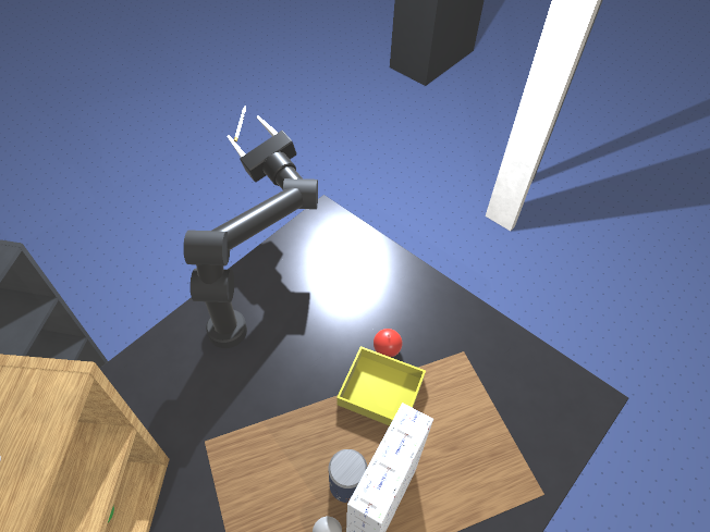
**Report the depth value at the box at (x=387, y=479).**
About 0.86 m

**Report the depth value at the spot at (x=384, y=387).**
About 1.25 m

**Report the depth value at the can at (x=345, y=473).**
About 1.03 m

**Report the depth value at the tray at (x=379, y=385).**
About 1.26 m

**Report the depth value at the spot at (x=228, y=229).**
About 1.15 m

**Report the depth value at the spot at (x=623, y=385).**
About 2.17 m

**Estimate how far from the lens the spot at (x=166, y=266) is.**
About 2.47 m

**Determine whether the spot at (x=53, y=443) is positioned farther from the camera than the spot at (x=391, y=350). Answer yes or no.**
No

